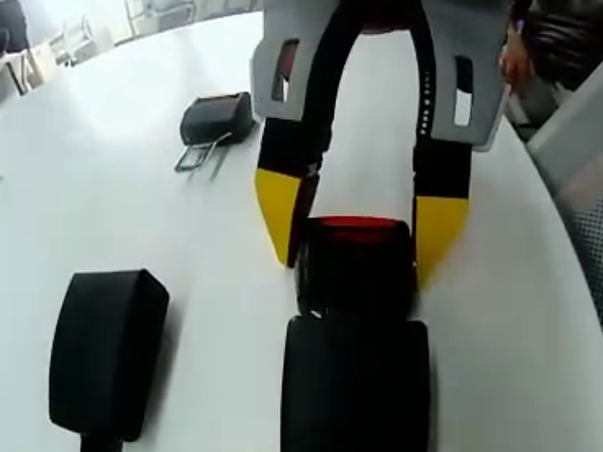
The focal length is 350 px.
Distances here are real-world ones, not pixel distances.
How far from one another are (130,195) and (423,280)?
200 millimetres

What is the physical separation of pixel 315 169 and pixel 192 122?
13.1cm

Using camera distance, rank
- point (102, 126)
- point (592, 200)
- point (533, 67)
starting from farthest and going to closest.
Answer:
point (533, 67) → point (102, 126) → point (592, 200)

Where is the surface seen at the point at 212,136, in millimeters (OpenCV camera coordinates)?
(-64, -66, 238)

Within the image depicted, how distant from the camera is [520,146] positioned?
236mm

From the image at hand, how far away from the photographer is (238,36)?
46.6 cm

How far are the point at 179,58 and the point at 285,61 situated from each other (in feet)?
1.259

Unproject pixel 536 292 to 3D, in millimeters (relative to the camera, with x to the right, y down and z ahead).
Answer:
(123, 29, 149)

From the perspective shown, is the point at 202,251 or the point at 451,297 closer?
the point at 451,297

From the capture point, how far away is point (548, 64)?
65.8cm

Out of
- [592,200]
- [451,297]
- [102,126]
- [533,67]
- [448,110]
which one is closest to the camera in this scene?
[448,110]

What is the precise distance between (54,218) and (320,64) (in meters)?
0.230

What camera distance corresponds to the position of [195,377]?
0.137 meters

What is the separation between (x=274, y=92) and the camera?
0.142 meters

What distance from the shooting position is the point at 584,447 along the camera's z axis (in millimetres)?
92

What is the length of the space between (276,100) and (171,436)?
0.487ft

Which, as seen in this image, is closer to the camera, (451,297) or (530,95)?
(451,297)

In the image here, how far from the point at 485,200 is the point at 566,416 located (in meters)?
0.135

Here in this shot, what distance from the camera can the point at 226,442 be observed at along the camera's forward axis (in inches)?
4.60

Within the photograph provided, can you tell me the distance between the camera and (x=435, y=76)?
11.7 centimetres

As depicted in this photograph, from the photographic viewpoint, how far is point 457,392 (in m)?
0.121

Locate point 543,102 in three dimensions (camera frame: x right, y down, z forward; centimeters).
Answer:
(57.8, -35.6, 68.1)
